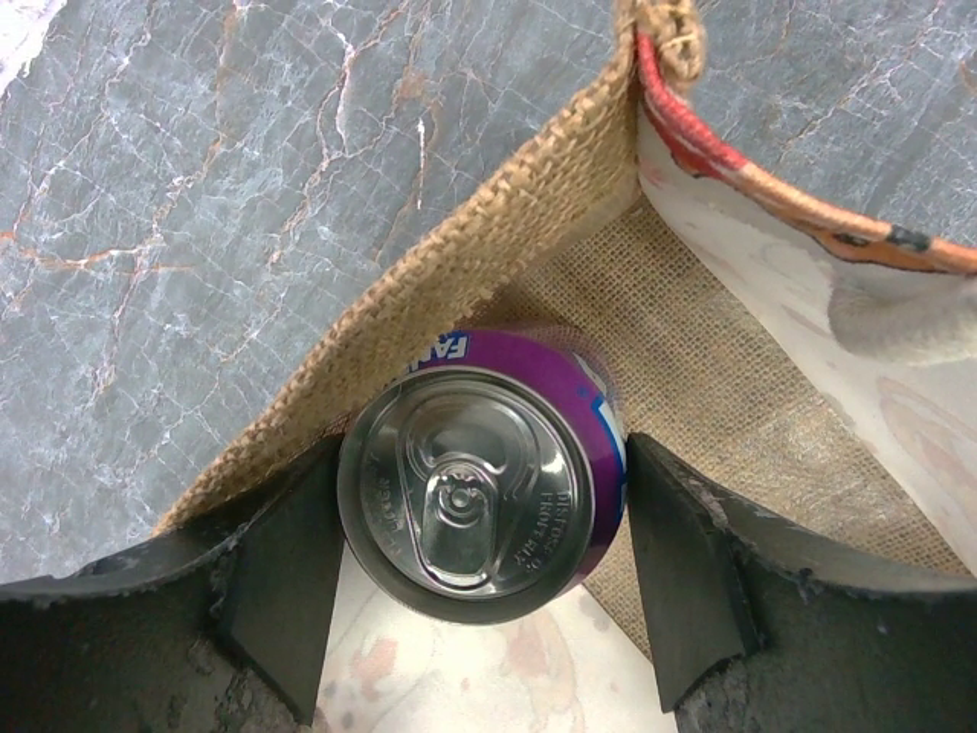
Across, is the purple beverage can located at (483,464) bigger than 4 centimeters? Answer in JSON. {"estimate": true}
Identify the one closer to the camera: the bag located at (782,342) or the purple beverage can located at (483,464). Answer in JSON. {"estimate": "purple beverage can"}
